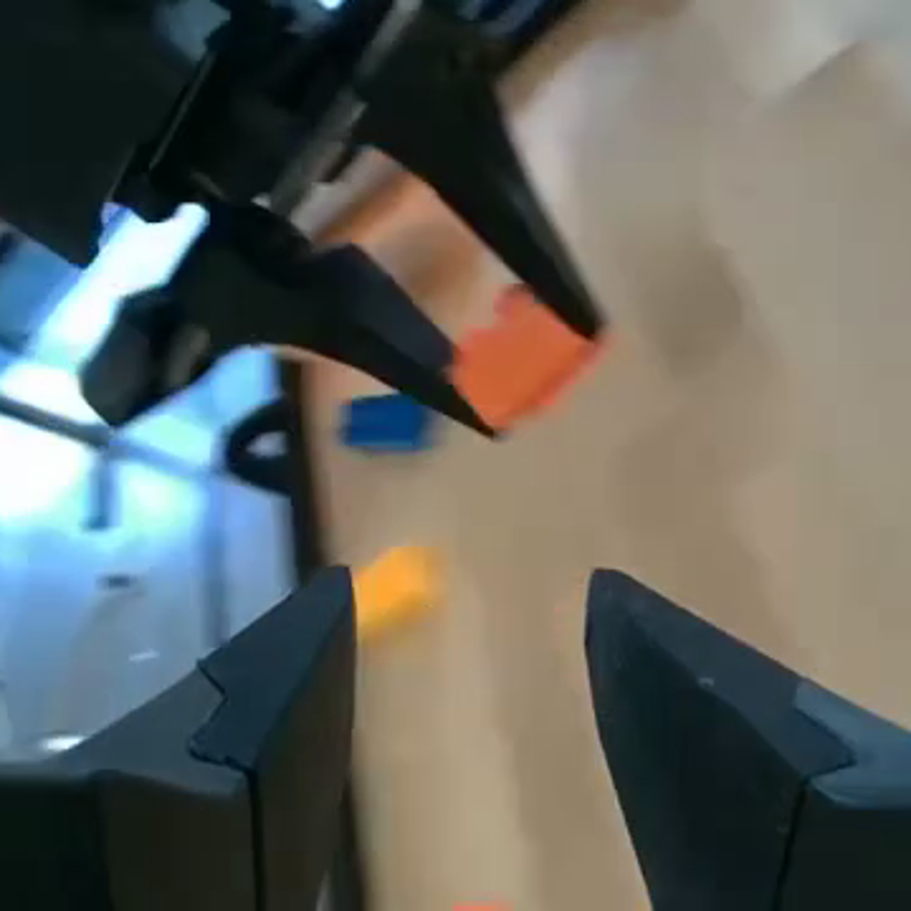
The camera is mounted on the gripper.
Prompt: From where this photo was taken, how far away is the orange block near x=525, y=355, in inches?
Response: 8.2 inches.

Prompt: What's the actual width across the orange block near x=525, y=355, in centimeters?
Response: 2.6 centimeters.

